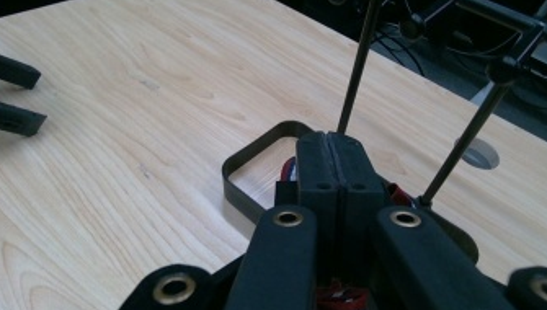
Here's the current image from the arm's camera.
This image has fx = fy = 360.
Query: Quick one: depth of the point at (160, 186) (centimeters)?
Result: 31.5 cm
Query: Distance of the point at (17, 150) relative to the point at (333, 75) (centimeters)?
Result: 34.2 cm
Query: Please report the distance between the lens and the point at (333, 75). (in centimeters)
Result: 44.8 cm
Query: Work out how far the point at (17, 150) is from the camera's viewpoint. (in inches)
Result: 13.0 in
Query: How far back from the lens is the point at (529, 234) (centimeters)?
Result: 30.7 cm
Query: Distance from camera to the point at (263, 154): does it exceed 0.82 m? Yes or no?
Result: No
